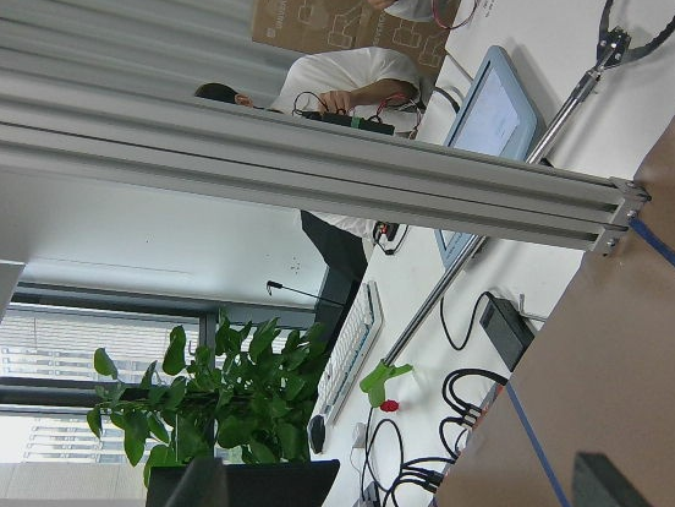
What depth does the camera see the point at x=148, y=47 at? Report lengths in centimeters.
approximately 312.2 centimeters

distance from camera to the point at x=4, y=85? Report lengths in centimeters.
approximately 35.1 centimeters

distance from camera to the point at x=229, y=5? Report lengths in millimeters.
approximately 3054 millimeters

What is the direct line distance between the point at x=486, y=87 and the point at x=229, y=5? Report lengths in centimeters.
approximately 256.1 centimeters

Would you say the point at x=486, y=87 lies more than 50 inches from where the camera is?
no

